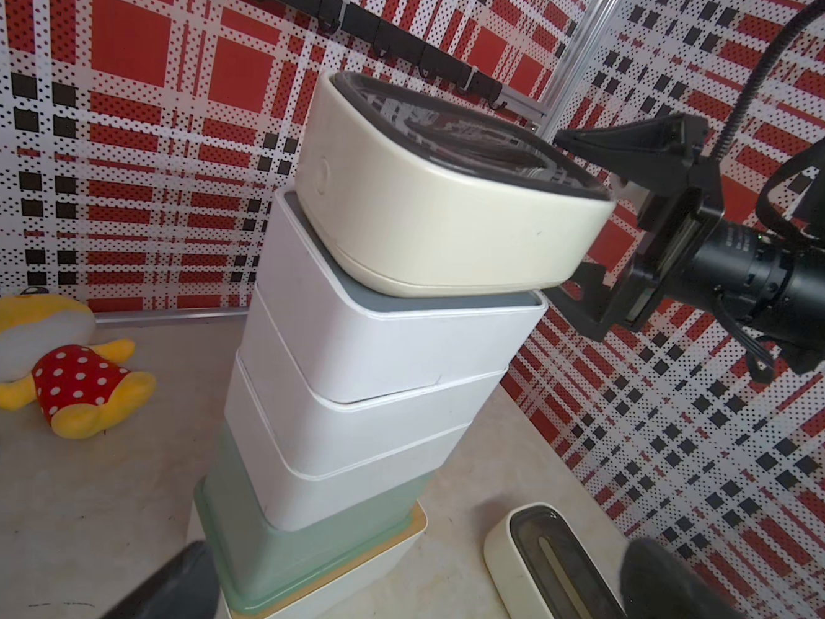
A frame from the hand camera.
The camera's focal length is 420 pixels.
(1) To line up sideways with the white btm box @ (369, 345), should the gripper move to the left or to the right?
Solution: left
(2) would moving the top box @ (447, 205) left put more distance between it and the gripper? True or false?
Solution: false
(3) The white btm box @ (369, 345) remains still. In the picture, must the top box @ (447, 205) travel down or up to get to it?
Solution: down
